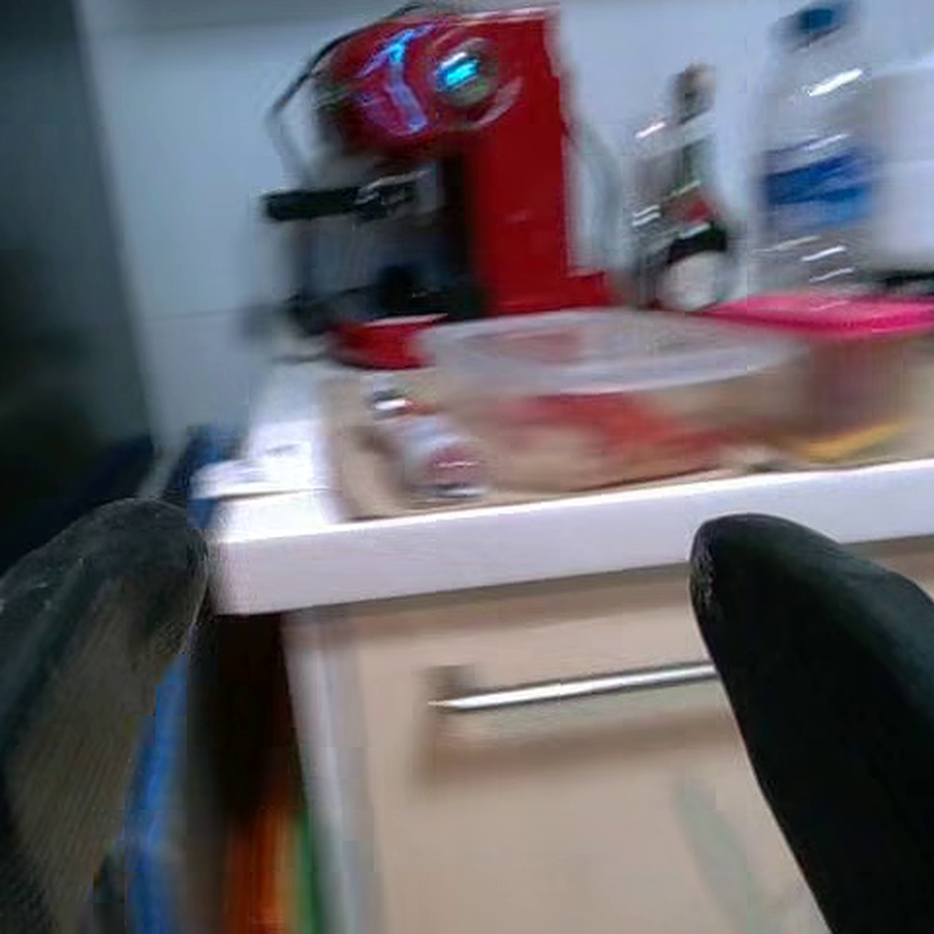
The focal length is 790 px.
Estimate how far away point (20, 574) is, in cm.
7.5
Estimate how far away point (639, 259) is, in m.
0.807
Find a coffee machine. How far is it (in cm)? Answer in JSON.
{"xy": [440, 102], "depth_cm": 64.5}
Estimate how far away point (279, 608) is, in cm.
35.7
